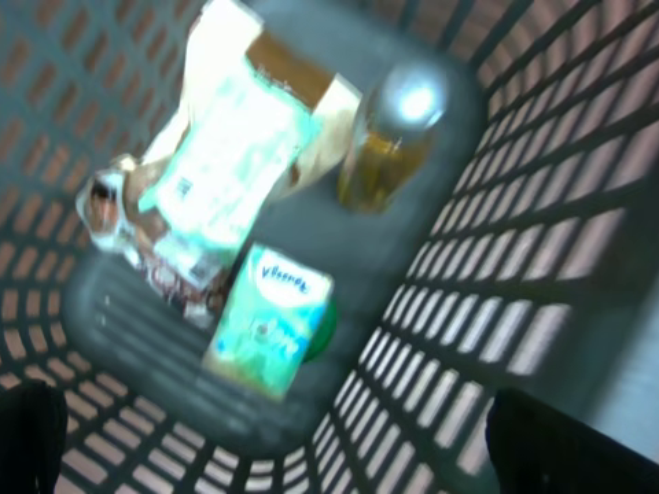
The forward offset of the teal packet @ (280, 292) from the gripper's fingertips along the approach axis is 13.5 centimeters.
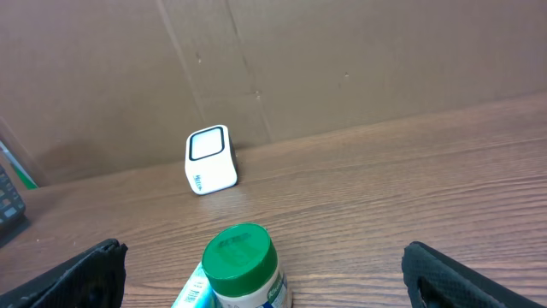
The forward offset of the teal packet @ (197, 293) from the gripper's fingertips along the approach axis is 11.1 centimeters.
